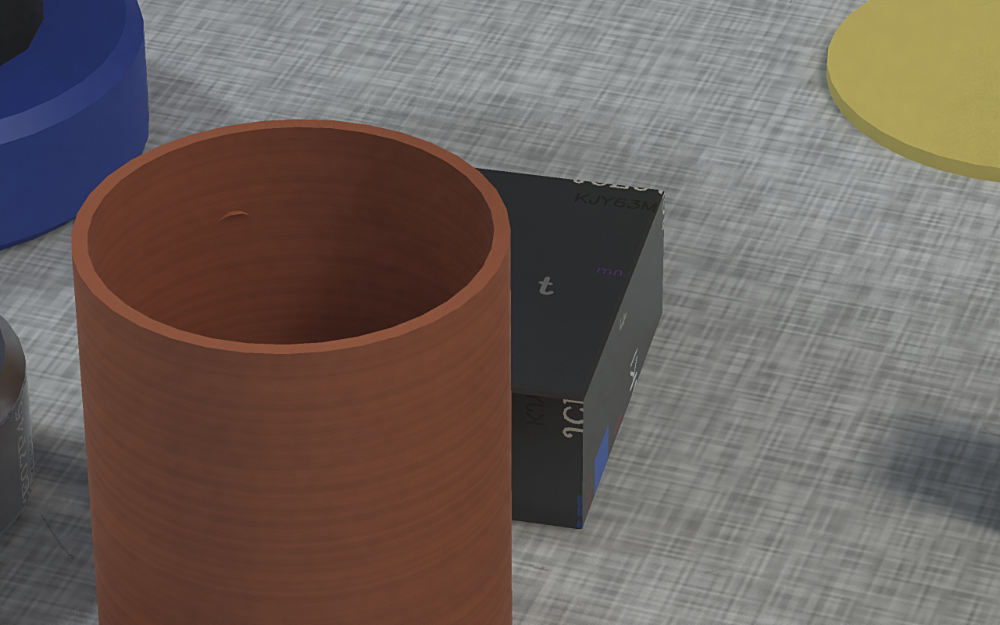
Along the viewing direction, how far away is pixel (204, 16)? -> 106.5 centimetres.
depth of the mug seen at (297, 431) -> 74.2 centimetres.
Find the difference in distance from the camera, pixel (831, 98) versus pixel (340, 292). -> 21.0 centimetres.
